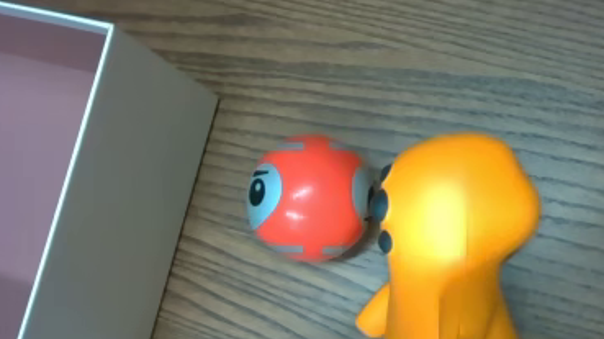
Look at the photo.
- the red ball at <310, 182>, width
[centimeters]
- roughly 5.4 centimeters
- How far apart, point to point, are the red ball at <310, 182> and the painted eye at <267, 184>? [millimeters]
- Around 19 millimeters.
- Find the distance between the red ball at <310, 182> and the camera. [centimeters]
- Maybe 22.6 centimeters.
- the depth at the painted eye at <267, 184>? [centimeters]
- The painted eye at <267, 184> sits about 22.8 centimeters away.
